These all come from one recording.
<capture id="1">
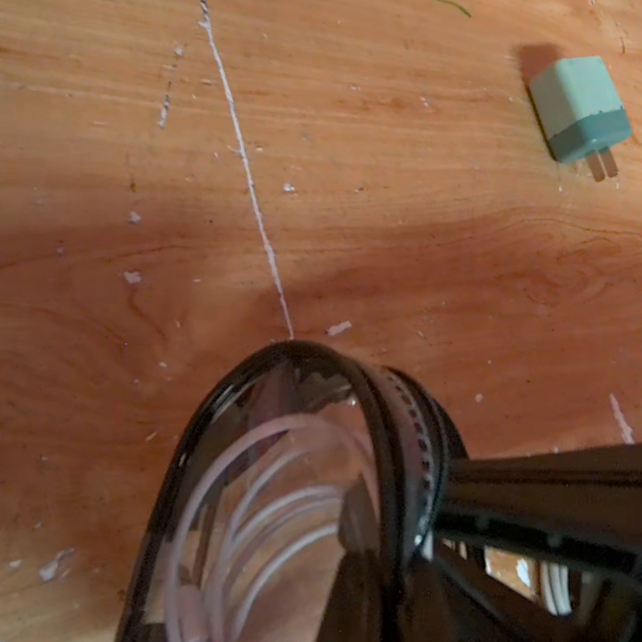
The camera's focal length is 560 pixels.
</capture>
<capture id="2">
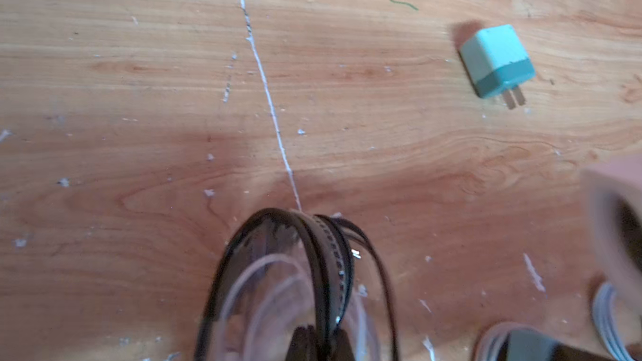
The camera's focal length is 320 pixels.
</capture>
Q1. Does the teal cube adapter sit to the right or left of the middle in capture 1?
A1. right

